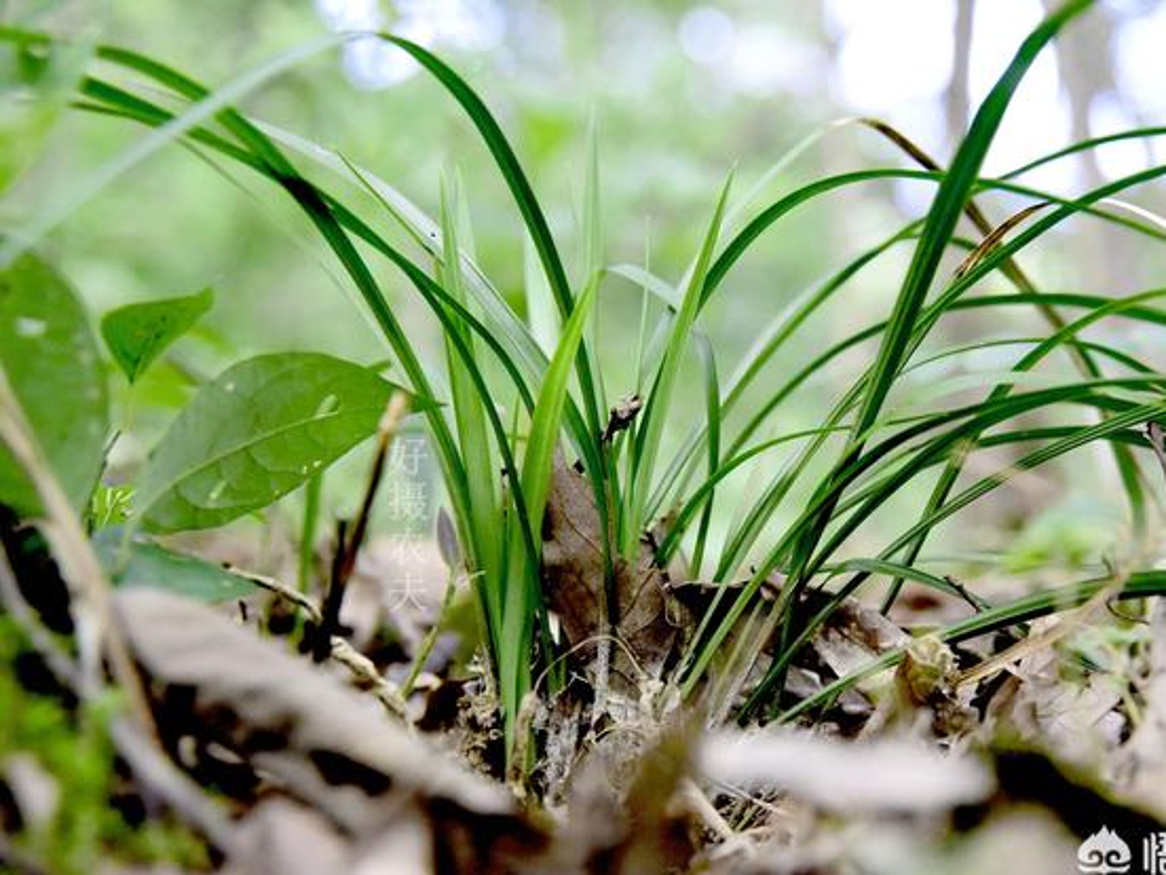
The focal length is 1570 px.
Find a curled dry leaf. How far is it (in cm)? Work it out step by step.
Pixel: (292, 717)
Edge pixels: (115, 603), (508, 823)
Span in pixels = √((508 − 115)² + (823 − 603)²) = 450 px
True span ≈ 7.1 cm
Depth = focal length × true span ÷ span in pixels = 1570 × 7.1 ÷ 450 = 24.8 cm
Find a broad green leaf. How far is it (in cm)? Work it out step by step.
Pixel: (256, 438)
Edge pixels: (136, 508), (372, 373)
Span in pixels = √((372 − 136)² + (508 − 373)²) = 272 px
True span ≈ 5.3 cm
Depth = focal length × true span ÷ span in pixels = 1570 × 5.3 ÷ 272 = 30.6 cm
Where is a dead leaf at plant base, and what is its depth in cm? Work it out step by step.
Pixel: (590, 590)
Edge pixels: (554, 457), (655, 675)
Span in pixels = √((655 − 554)² + (675 − 457)²) = 240 px
True span ≈ 5.1 cm
Depth = focal length × true span ÷ span in pixels = 1570 × 5.1 ÷ 240 = 33.4 cm
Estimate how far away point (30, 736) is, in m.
0.23
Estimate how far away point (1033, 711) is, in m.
0.30
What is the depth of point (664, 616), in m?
0.34
